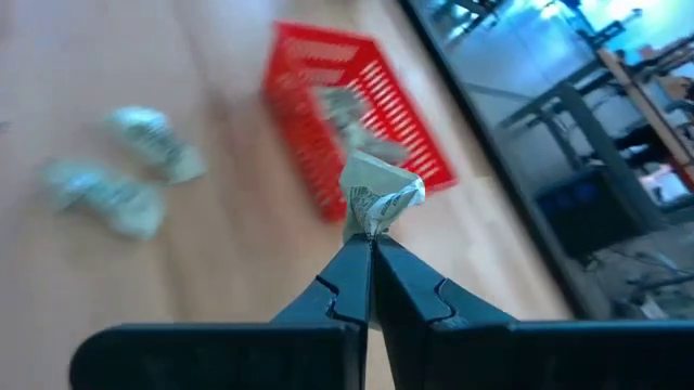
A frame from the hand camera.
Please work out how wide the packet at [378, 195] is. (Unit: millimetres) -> 25 millimetres.
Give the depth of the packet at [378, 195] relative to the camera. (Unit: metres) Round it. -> 0.11 metres.
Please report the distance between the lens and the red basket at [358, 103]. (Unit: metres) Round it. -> 0.30 metres.
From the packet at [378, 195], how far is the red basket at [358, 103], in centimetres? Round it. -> 20 centimetres.
